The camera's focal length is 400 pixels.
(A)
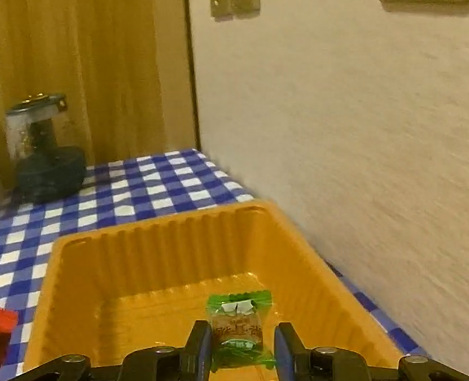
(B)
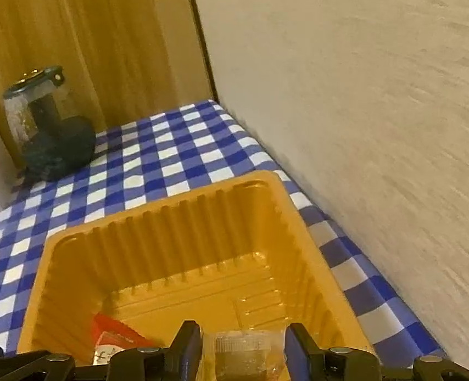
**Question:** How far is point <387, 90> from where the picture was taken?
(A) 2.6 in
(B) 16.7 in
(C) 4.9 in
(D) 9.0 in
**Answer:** (D)

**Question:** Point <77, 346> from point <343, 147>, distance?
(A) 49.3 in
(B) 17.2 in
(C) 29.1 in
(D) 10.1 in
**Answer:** (D)

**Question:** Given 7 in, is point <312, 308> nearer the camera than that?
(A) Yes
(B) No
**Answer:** (B)

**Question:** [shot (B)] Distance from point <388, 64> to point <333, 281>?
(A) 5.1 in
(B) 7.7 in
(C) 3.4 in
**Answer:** (A)

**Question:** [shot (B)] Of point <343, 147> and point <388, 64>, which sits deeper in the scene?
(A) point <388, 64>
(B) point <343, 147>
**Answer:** (B)

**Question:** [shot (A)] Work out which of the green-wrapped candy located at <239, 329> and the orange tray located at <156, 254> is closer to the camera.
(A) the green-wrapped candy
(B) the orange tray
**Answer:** (A)

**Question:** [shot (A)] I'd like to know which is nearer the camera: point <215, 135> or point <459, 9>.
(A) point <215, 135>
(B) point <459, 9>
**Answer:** (B)

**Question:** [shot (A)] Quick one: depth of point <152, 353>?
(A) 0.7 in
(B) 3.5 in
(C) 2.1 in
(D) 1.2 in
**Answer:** (B)

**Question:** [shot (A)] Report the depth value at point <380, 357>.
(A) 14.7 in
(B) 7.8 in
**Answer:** (B)

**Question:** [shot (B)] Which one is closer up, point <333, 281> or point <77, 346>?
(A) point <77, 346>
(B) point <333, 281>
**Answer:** (B)

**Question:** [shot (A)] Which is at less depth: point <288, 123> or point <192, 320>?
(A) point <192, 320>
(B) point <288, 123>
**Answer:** (A)

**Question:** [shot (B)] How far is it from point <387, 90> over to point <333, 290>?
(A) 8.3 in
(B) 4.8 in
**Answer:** (B)

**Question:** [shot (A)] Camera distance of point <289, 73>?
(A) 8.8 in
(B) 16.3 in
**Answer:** (B)

